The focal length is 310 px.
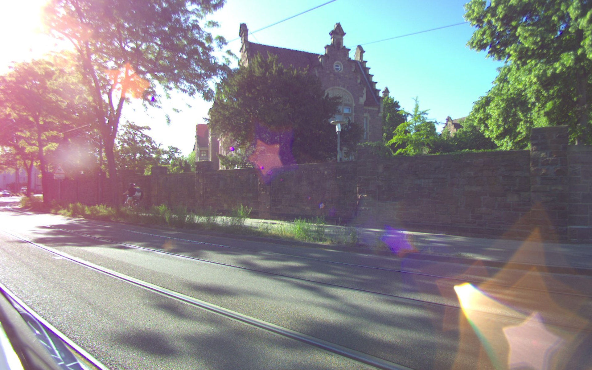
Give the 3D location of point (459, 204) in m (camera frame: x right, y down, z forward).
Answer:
(4.80, 0.58, 8.76)

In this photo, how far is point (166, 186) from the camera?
60.9 ft

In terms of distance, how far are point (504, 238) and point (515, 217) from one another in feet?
1.95

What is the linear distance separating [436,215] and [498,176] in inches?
74.9

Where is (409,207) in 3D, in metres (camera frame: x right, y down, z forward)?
(3.72, 0.70, 9.65)

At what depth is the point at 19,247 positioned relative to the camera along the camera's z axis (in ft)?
27.2

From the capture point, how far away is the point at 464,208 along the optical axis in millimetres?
8680

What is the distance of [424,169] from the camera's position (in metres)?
9.32

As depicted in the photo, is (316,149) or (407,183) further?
(316,149)

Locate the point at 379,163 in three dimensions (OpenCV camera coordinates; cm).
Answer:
(293, -65, 1026)

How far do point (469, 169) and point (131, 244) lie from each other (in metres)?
9.86

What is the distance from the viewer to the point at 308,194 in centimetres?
1207

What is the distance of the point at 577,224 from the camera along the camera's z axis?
23.7 ft

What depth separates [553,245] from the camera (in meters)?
6.90

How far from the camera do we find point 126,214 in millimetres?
14621

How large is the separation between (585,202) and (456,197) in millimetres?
2674

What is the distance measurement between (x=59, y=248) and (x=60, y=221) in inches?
383

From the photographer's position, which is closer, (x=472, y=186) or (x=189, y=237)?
(x=472, y=186)

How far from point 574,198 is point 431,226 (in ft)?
10.7

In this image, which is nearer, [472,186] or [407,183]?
[472,186]

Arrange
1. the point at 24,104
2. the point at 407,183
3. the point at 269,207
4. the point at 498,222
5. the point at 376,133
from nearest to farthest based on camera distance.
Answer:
the point at 498,222
the point at 407,183
the point at 269,207
the point at 24,104
the point at 376,133

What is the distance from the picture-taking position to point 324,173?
38.0 feet

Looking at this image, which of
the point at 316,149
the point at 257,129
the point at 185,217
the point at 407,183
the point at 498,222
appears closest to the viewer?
the point at 498,222
